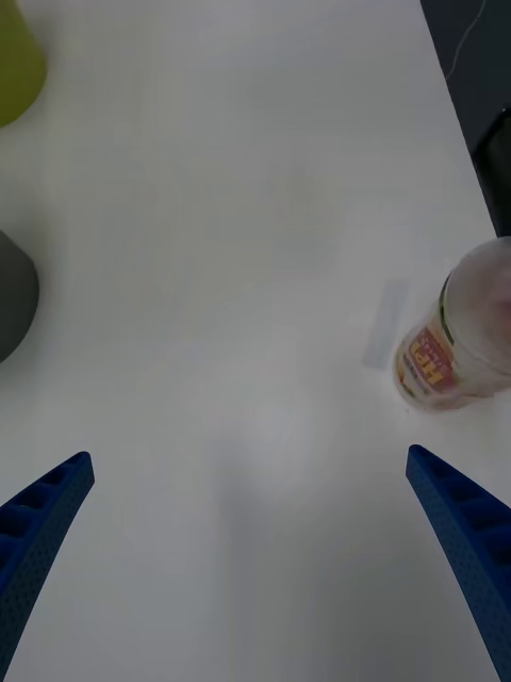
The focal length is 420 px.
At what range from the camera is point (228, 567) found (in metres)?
0.318

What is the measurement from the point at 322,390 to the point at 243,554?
141 millimetres

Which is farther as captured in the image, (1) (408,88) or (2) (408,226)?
(1) (408,88)

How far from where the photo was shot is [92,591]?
13.01 inches

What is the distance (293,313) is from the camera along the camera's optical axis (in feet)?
1.193

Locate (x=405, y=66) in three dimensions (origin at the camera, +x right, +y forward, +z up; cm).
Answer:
(15.4, 42.1, 28.1)

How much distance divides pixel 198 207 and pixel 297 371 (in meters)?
0.190

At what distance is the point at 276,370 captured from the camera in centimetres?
35.3

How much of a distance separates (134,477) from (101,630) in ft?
0.378

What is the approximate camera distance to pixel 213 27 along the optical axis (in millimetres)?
474

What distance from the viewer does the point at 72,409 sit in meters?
0.374

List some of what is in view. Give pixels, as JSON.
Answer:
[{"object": "gray bin", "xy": [13, 299]}]

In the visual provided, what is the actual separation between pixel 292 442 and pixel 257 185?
0.801 ft

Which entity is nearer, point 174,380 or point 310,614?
point 310,614

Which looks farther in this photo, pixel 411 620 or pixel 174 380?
pixel 174 380

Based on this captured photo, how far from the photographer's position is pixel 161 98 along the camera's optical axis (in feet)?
1.491

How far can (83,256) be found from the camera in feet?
1.360

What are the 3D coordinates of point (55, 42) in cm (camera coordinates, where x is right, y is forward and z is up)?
(-24.0, 50.3, 36.5)
